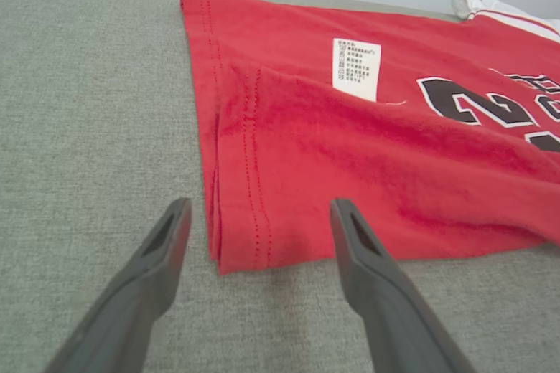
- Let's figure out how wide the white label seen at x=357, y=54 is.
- 0.023 m
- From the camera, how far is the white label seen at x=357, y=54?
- 0.172 m
